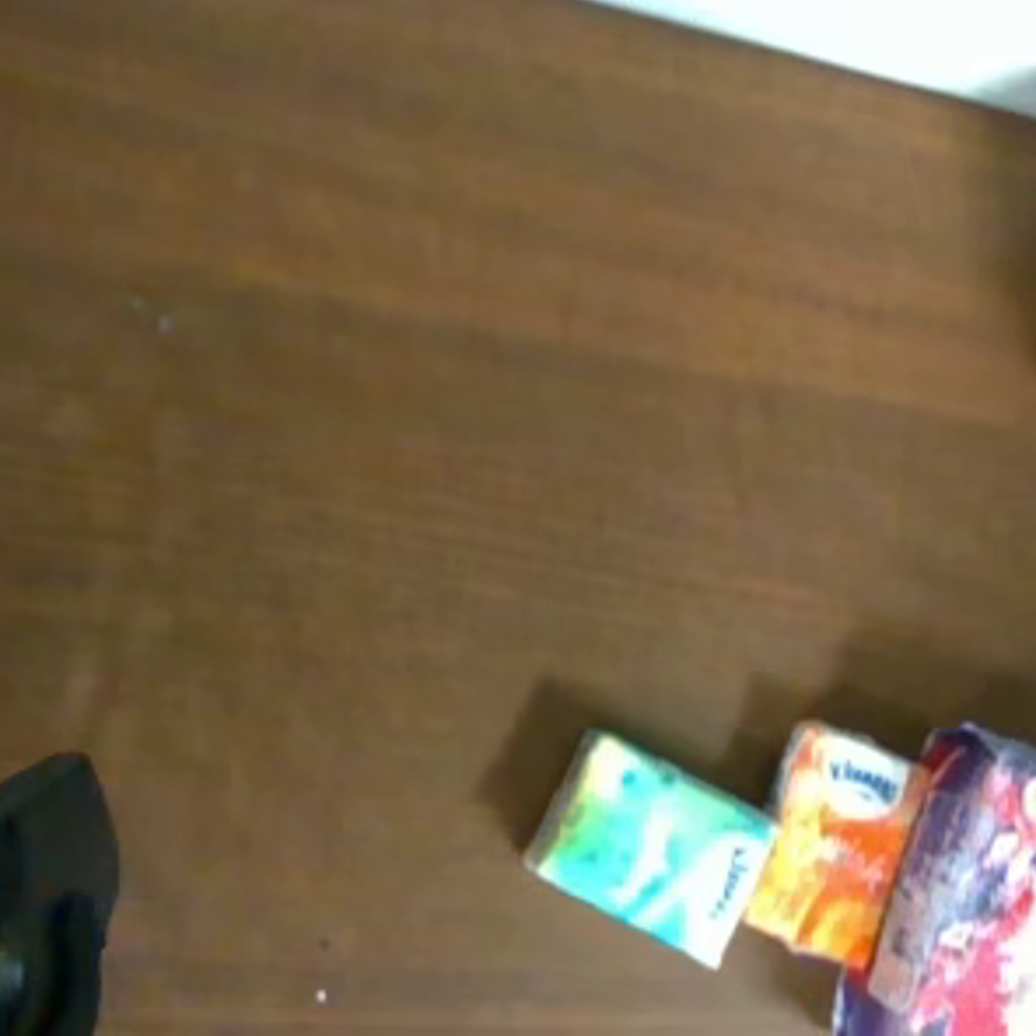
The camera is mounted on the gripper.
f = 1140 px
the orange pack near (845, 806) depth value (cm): 42
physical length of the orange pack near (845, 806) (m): 0.08
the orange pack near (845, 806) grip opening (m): 0.05
